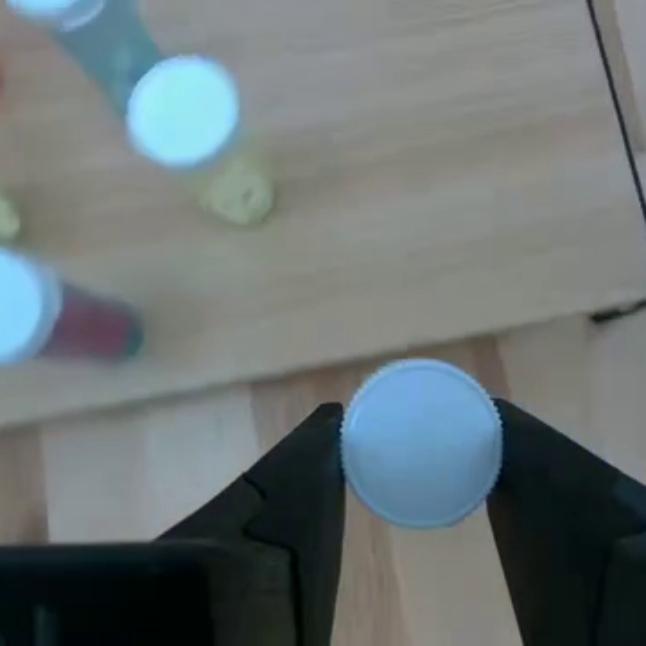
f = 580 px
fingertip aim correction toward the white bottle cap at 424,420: right 0.1 cm / up 1.1 cm
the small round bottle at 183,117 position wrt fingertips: left 5.0 cm / up 5.6 cm / forward 4.5 cm
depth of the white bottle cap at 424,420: 9.1 cm
